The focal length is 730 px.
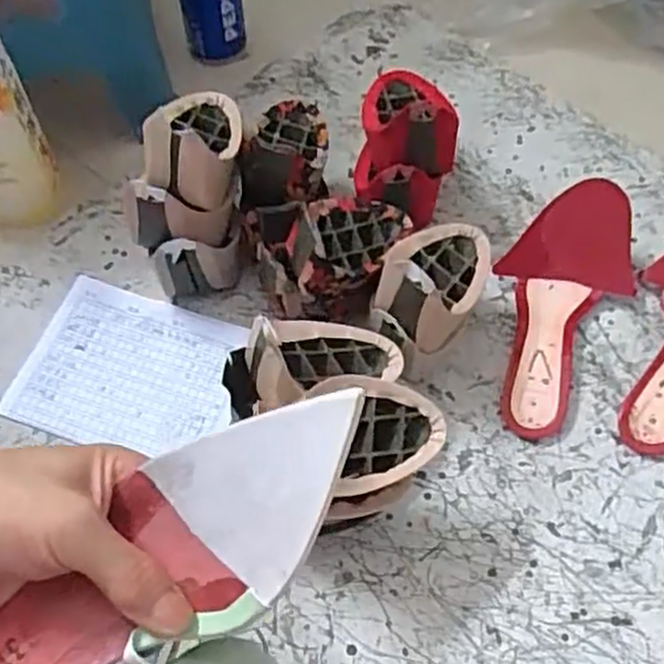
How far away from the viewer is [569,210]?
679mm

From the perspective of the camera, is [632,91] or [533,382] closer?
[533,382]

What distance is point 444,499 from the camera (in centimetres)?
58.0

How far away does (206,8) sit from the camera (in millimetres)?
797

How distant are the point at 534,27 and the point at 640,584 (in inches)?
23.98

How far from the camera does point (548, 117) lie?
31.91 inches

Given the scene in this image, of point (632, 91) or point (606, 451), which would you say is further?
point (632, 91)

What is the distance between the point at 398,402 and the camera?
49.5cm

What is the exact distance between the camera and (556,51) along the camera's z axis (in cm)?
86.2

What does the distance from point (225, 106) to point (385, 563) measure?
1.328ft

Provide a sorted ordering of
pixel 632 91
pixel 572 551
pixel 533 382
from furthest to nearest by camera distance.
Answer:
pixel 632 91 > pixel 533 382 > pixel 572 551

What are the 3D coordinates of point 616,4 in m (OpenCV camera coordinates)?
(0.301, -0.341, 0.833)

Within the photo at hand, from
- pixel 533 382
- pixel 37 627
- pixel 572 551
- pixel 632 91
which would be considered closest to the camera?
pixel 37 627

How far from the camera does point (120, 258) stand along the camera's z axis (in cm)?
70.6

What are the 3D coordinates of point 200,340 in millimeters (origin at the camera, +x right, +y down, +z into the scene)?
(-117, 11, 652)

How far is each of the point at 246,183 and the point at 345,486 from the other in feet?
0.978

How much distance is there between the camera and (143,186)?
0.579 metres

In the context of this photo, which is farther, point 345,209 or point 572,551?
point 345,209

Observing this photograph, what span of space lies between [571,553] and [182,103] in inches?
19.13

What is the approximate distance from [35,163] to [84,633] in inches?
20.51

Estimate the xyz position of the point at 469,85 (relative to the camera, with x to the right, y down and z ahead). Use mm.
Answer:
(148, -262, 836)

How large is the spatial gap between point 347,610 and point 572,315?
1.079ft

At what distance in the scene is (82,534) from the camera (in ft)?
0.876
